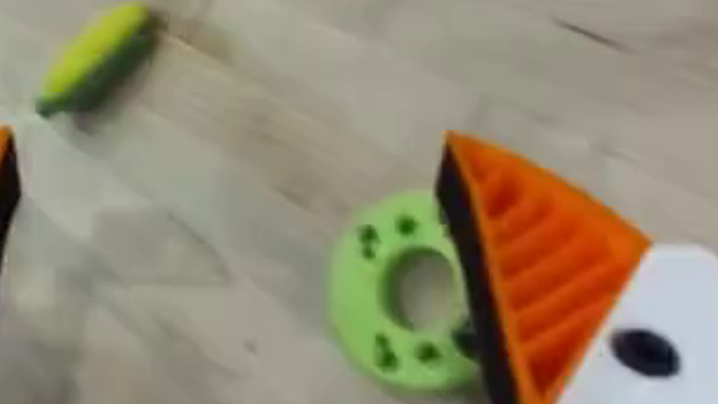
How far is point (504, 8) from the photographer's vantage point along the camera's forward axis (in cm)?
42.4

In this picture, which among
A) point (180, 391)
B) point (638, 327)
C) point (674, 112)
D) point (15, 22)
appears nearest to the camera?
point (638, 327)

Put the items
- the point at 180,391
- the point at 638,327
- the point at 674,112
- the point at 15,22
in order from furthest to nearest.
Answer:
the point at 15,22, the point at 180,391, the point at 674,112, the point at 638,327

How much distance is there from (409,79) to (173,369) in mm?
199

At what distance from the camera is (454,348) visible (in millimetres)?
384

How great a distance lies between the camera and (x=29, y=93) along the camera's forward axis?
1.836ft

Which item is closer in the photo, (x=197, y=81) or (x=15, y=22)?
(x=197, y=81)

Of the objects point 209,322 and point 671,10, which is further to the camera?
point 209,322

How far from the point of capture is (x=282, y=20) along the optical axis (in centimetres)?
47.9

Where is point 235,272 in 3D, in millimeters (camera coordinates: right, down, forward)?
(-66, 38, 460)

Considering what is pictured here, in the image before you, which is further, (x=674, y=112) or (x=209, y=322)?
(x=209, y=322)

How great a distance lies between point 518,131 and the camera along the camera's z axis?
411 millimetres

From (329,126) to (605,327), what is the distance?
334 mm

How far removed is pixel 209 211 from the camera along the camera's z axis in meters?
0.476

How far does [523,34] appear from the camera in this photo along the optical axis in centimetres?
41.8

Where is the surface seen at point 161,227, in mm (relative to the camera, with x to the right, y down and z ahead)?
(-113, 15, 487)

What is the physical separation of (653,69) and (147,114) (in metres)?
0.277

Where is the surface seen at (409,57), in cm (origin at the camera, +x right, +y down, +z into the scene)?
(2.5, -7.3, 44.1)

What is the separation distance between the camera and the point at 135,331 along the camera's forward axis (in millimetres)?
481

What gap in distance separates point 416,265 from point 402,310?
2.2cm

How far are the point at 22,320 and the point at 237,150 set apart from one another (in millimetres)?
179

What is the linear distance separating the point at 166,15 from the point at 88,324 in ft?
0.634

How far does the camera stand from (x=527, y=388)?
123 millimetres
